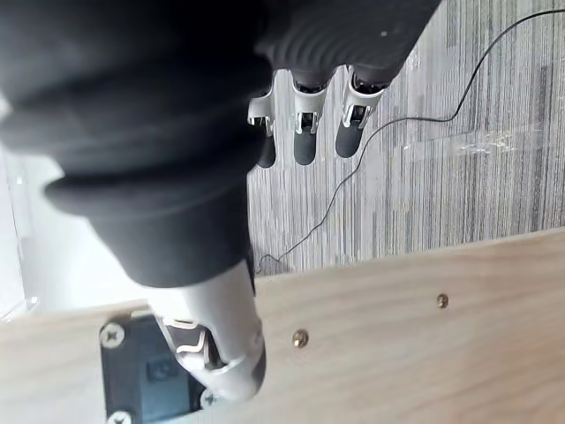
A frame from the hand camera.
<question>What's the distance from my viewpoint to the point at [280, 288]? (Unit: centimetres) Return JSON.</question>
<answer>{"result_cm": 13.8}</answer>
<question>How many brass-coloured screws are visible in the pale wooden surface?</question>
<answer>Two brass-coloured screws are visible in the wooden surface.</answer>
<question>What's the distance to the point at [460, 183] from the camera position? (Unit: centimetres) Return JSON.</question>
<answer>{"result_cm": 76.9}</answer>
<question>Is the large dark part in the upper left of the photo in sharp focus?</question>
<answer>No, it is blurred.</answer>
<question>Does the small black plate at pixel [128, 372] or the point at [510, 155] sit farther from the camera? Return JSON.</question>
<answer>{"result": "point at [510, 155]"}</answer>
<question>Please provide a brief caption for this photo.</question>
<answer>Robotic fingers above a pale wooden surface</answer>
<question>Does the point at [519, 362] sit beyond the 30 centimeters mark from the camera? Return JSON.</question>
<answer>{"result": false}</answer>
